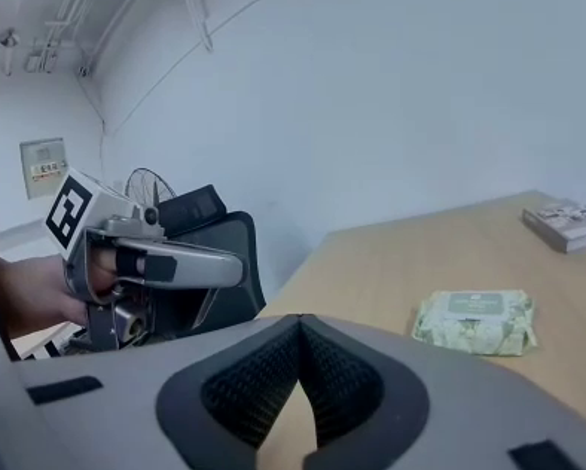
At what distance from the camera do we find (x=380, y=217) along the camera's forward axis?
103.7 cm

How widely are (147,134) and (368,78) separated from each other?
1.745 m

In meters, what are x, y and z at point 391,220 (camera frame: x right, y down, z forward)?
(0.467, -0.061, 0.999)

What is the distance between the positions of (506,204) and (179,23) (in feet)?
7.388

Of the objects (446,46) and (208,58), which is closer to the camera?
(446,46)

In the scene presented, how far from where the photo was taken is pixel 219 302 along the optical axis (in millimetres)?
940

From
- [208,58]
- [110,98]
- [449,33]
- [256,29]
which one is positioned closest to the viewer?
[449,33]

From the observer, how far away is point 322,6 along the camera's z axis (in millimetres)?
769

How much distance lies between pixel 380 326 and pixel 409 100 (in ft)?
2.999

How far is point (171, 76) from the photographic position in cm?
129.6

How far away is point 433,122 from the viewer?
78.5 cm

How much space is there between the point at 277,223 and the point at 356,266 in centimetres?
69.8

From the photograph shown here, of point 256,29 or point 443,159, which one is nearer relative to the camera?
point 443,159

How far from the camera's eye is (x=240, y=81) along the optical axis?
1095mm

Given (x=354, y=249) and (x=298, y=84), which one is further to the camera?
(x=298, y=84)

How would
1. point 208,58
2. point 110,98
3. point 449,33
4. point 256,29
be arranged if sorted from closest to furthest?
1. point 449,33
2. point 256,29
3. point 208,58
4. point 110,98

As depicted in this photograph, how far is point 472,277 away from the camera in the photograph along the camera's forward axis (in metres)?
0.427

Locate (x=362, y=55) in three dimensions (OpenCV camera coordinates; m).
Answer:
(0.310, -0.808, 0.799)

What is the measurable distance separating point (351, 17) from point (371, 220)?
3.294 ft

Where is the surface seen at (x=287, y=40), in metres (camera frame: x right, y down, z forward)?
(-0.038, -0.990, 0.904)

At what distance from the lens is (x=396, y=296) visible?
0.485 metres

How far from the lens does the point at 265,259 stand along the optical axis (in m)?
1.445

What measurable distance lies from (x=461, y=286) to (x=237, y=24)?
162.0cm
